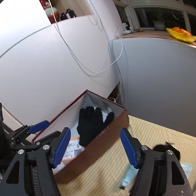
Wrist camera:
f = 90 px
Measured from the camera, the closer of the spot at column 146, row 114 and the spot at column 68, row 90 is the spot at column 68, row 90.
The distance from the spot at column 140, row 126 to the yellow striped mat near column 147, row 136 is 4.3 centimetres.
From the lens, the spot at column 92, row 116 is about 34.2 centimetres away.
